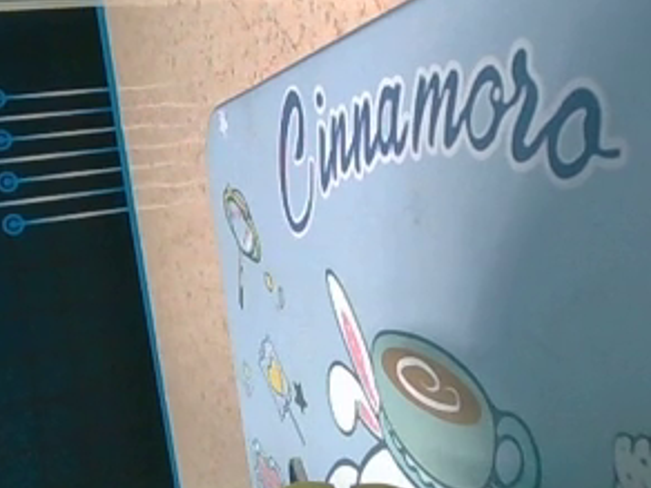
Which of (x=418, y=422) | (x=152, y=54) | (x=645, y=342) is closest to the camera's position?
(x=645, y=342)

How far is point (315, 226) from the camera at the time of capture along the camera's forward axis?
134 millimetres

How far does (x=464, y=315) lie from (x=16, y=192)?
708mm

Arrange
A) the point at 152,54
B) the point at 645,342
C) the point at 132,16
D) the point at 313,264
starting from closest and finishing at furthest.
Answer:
1. the point at 645,342
2. the point at 313,264
3. the point at 152,54
4. the point at 132,16

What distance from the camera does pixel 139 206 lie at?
0.68 metres

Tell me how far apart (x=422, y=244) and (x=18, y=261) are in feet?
2.27

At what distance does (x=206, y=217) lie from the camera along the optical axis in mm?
494

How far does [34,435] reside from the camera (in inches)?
28.72

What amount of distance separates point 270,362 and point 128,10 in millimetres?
522

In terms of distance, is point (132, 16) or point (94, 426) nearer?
point (132, 16)

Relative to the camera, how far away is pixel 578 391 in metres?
0.08

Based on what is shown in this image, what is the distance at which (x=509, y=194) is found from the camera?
0.09 meters

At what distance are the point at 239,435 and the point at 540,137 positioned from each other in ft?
1.42

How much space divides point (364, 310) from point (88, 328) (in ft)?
2.20

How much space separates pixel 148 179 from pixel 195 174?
140 mm

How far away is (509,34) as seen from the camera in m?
0.09

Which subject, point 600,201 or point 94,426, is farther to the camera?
point 94,426

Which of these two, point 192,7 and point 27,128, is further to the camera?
point 27,128

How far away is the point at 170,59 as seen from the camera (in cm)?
52.5

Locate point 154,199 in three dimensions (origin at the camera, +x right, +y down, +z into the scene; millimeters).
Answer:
(-121, -32, 623)

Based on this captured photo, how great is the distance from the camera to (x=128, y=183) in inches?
30.41

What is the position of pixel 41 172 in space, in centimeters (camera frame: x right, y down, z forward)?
(-24.6, -6.2, 75.7)

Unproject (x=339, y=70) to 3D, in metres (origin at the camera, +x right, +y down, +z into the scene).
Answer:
(0.002, -0.024, 0.120)
